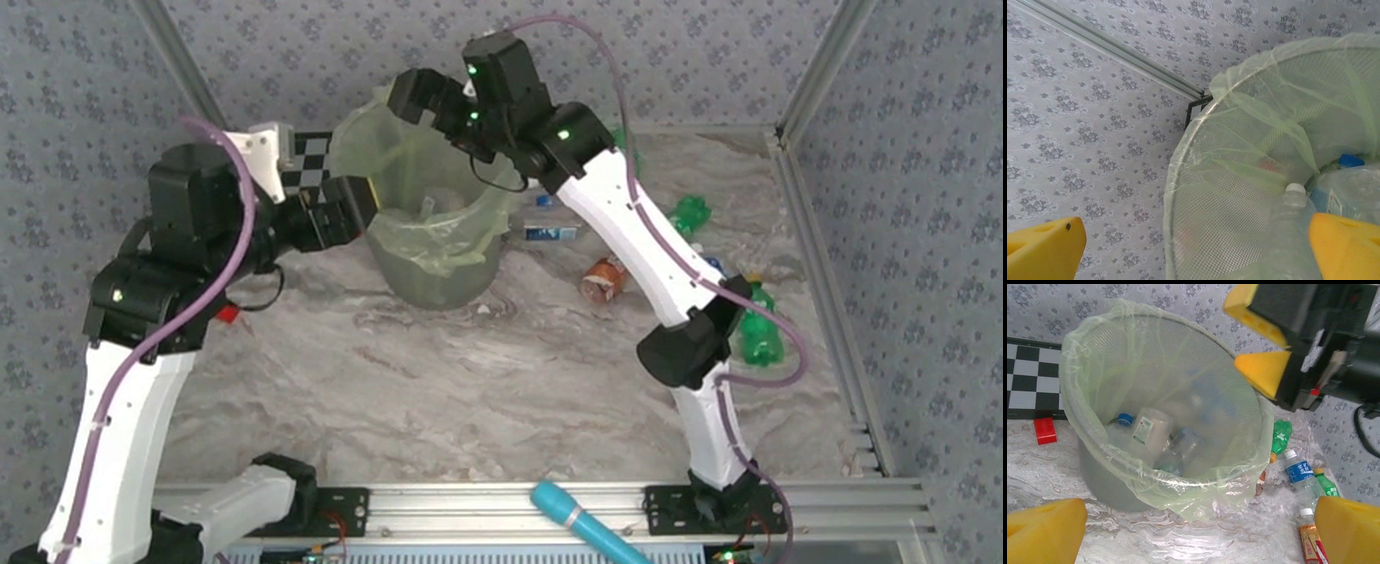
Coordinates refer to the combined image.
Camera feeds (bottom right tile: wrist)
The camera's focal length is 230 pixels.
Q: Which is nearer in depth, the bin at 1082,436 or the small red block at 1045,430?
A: The bin
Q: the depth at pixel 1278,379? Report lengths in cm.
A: Around 25.3 centimeters
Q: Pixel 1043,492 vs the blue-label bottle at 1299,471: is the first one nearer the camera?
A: Yes
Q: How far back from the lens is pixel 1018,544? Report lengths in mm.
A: Around 61 millimeters
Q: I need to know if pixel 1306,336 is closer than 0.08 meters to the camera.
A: No
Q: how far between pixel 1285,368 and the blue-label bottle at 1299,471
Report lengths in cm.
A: Around 47.1 centimeters
